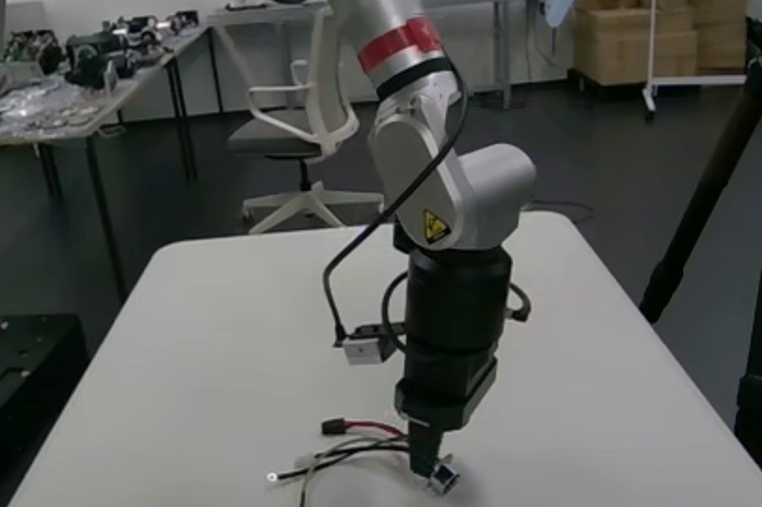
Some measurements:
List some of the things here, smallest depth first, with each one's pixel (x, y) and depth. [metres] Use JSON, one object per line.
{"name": "office chair", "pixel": [309, 135], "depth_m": 2.856}
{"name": "cardboard box", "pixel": [680, 19], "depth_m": 4.556}
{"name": "cardboard box", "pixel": [721, 45], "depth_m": 4.644}
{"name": "cardboard box", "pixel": [603, 57], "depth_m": 4.659}

